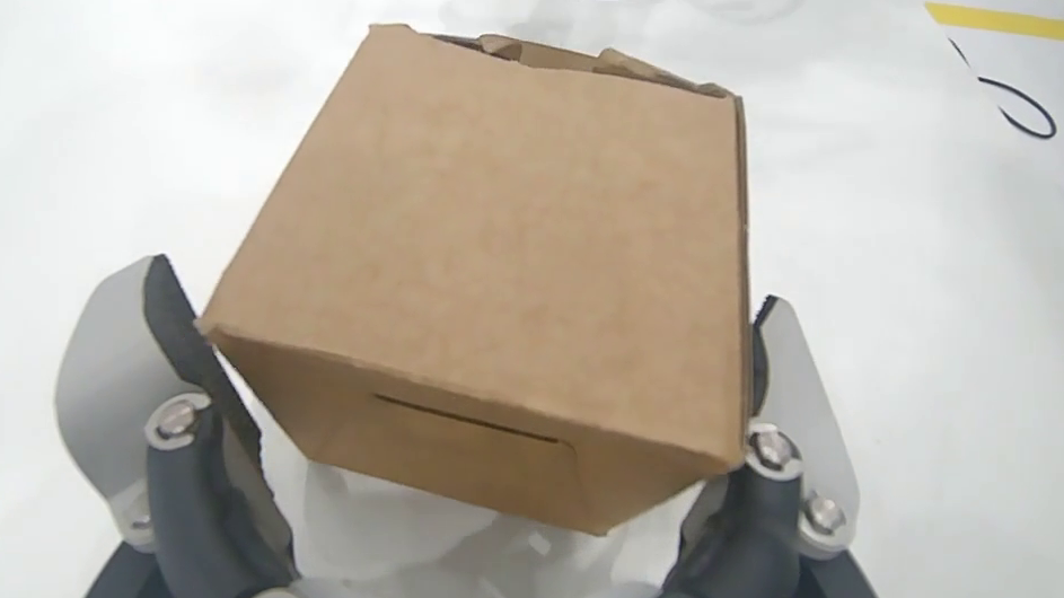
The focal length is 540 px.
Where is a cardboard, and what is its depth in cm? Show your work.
Pixel: (487, 283)
Endpoints: (267, 203), (748, 332)
Apparent size = sqrt((748 - 267)^2 + (332 - 203)^2) = 498 px
True size: about 8.0 cm
Distance = focal length * true size / apparent size = 540 * 8.0 / 498 = 8.7 cm
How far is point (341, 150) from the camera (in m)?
0.10
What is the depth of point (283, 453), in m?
0.15
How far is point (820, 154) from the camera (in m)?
0.22
